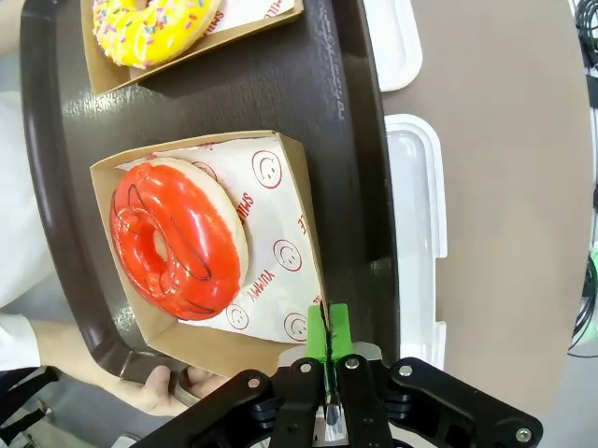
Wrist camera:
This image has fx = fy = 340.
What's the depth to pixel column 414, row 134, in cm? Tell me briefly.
The depth of pixel column 414, row 134 is 36.7 cm.
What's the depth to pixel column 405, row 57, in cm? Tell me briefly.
The depth of pixel column 405, row 57 is 34.2 cm.
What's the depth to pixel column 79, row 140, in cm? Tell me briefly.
The depth of pixel column 79, row 140 is 27.1 cm.
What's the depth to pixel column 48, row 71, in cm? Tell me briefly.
The depth of pixel column 48, row 71 is 26.0 cm.
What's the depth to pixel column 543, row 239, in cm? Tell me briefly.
The depth of pixel column 543, row 239 is 38.7 cm.
